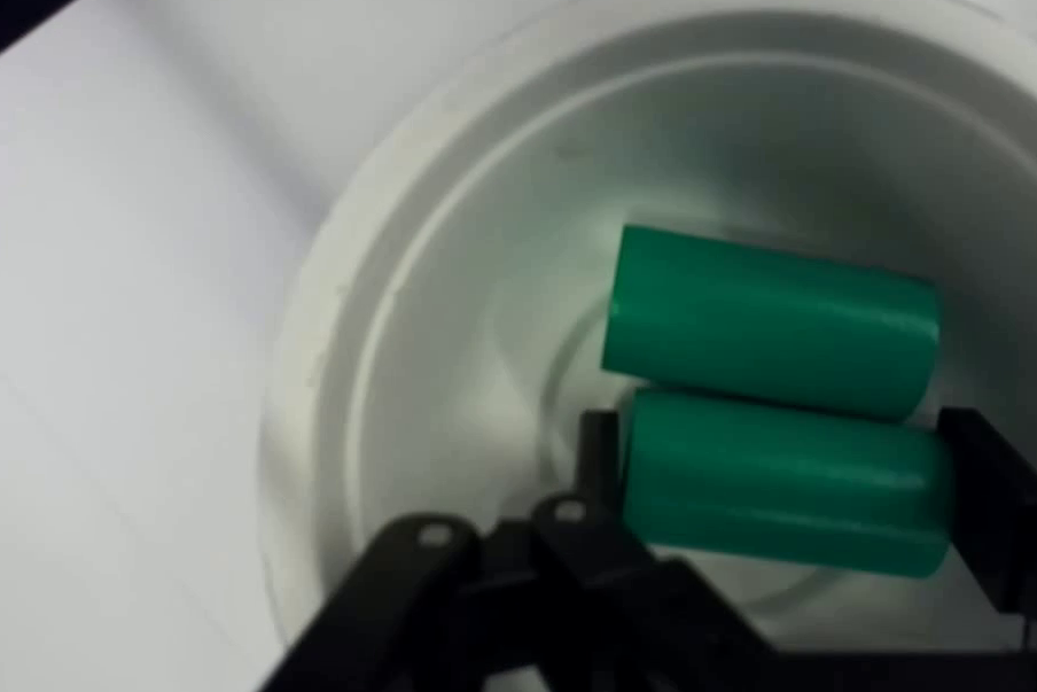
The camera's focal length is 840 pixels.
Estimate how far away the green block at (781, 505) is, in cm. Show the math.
Physical span ≈ 2.8 cm
Endpoints: (774, 559), (794, 410)
Span in pixels = √((794 - 774)² + (559 - 410)²) = 150 px
Distance from the camera = focal length × physical span / span in pixels = 840 × 2.8 / 150 = 15.7 cm
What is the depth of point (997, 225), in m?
0.15
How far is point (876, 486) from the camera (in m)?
0.15
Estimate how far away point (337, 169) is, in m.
0.18
